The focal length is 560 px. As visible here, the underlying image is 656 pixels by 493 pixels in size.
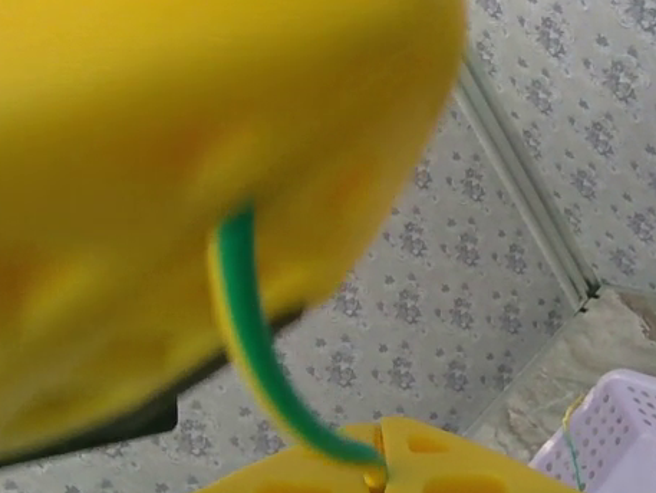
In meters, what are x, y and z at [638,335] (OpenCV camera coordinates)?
(0.378, 0.109, 0.655)

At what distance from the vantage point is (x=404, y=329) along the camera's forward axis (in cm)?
71.9

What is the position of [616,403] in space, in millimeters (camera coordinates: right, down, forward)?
(283, 154, 530)

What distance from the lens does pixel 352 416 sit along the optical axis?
70.3 centimetres

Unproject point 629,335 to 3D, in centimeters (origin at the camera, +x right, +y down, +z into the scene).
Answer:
(37.1, 11.0, 66.4)

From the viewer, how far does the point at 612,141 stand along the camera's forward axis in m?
0.600

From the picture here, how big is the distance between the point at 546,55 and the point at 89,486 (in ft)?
2.177

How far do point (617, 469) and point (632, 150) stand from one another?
0.332 meters

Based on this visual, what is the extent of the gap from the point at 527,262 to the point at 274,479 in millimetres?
772

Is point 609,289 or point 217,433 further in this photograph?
point 609,289

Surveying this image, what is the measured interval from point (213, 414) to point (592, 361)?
45.5 centimetres

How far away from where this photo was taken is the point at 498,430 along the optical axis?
673mm

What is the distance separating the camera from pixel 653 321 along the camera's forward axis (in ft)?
2.152

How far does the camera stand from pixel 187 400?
62.4 cm

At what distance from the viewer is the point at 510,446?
2.107 feet

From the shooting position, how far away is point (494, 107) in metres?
0.711

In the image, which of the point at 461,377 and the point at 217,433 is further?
the point at 461,377

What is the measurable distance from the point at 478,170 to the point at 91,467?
0.571 meters

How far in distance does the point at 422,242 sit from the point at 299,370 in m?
0.222

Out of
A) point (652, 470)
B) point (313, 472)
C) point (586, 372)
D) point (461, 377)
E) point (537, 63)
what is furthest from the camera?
point (461, 377)

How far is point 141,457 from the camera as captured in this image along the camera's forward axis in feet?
1.999

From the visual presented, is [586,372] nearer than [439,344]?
Yes

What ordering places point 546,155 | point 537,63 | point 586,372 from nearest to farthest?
point 537,63 < point 586,372 < point 546,155
